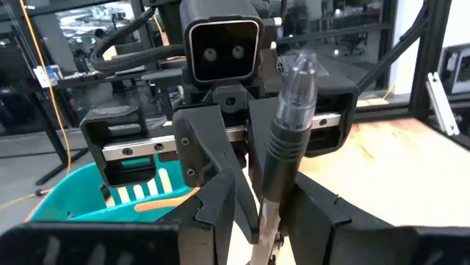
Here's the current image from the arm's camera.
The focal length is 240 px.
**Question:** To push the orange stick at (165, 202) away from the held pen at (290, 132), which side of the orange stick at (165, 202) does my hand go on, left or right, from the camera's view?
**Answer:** right

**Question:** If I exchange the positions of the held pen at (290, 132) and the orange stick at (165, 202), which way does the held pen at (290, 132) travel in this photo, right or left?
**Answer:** left

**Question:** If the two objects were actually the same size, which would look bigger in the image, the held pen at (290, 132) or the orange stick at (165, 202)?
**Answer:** the held pen

